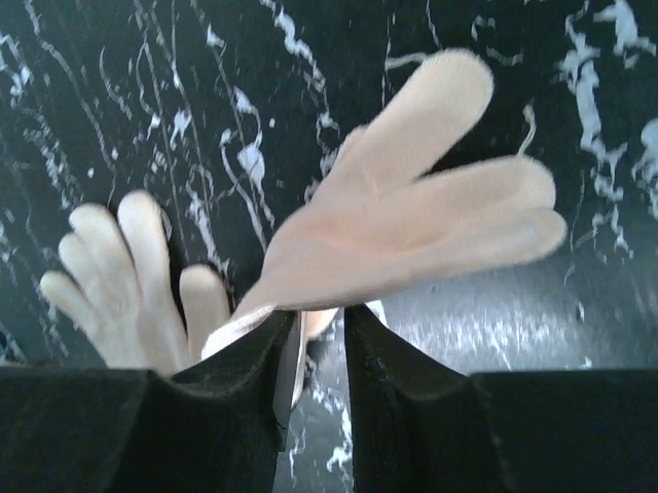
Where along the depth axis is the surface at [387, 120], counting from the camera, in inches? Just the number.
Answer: 6.6
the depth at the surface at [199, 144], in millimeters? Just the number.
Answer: 215
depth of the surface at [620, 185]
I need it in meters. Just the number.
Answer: 0.148
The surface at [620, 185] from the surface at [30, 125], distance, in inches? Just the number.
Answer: 13.1
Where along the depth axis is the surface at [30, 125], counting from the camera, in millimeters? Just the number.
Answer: 263
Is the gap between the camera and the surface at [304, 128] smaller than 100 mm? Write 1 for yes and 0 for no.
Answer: 0
